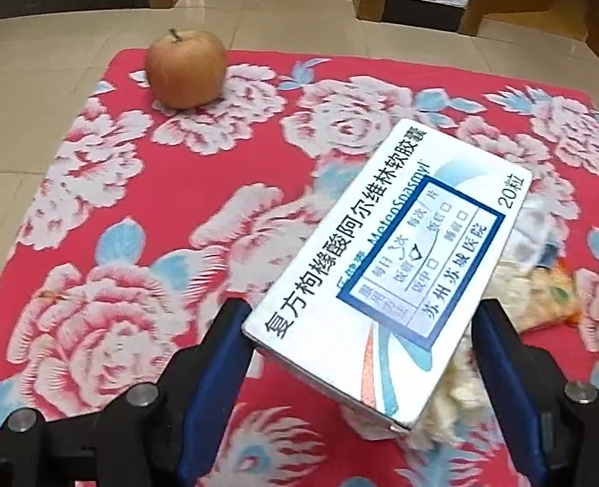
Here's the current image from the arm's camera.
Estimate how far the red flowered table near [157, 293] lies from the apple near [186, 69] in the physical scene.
0.175 meters
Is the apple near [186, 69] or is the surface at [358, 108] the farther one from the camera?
The surface at [358, 108]
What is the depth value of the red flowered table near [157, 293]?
0.253 meters
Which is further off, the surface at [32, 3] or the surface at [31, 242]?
The surface at [32, 3]
